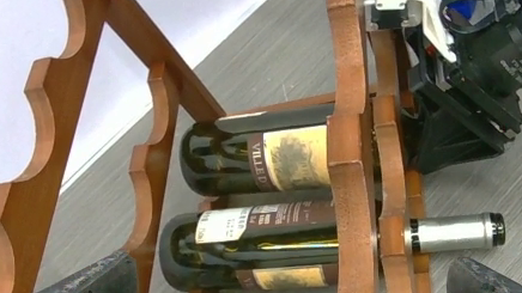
How big is the sideways gap from the hand to the wine bottle @ 256,158, and which way? Roughly 3.5 cm to the left for the wine bottle @ 256,158.
how far ahead along the gripper direction is the wine bottle @ 256,158 The wine bottle @ 256,158 is 24.8 cm ahead.
